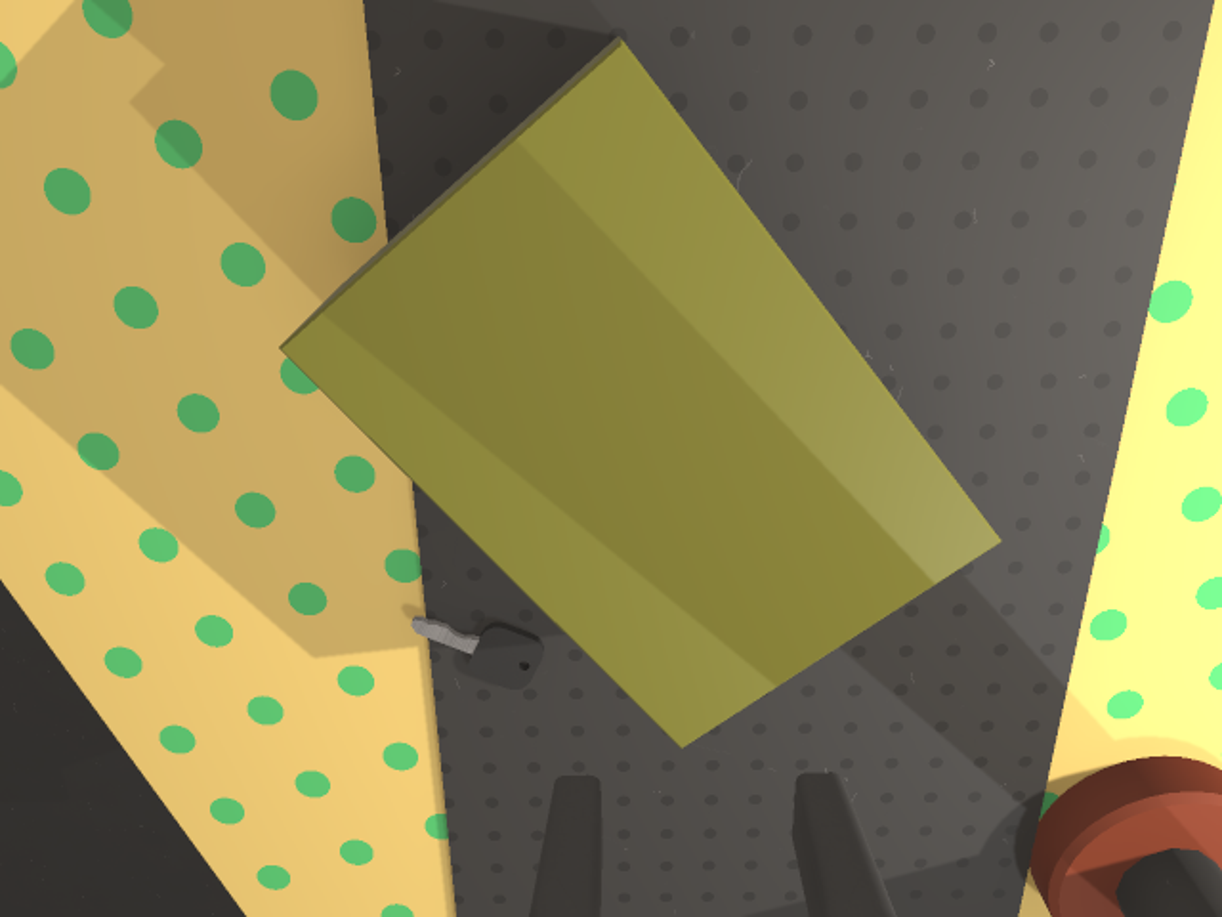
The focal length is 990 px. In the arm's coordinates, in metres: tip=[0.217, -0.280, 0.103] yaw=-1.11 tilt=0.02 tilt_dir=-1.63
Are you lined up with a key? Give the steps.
Key: pixel (491, 650)
Going straight down, the gripper lands at: (662, 508)
Gap right in the picture ~ -0.059 m
Gap up in the picture ~ -0.089 m
Picture right, in the arm's axes = (cos(yaw), sin(yaw)) = (cos(-1.11), sin(-1.11)) = (0.445, -0.896)
Picture up, in the arm's axes = (-sin(yaw), cos(yaw)) = (0.896, 0.445)
Move = gap right * picture right + gap up * picture up = -0.059 * (0.445, -0.896) + (-0.089) * (0.896, 0.445) = (-0.106, 0.013) m
Target = tip + move = (0.217, -0.280) + (-0.106, 0.013) = (0.111, -0.267) m
Length of the move = sqrt((-0.106)**2 + 0.013**2) = 0.107 m
Lined up (within 0.02 m)? 0.107 >= 0.02, so no
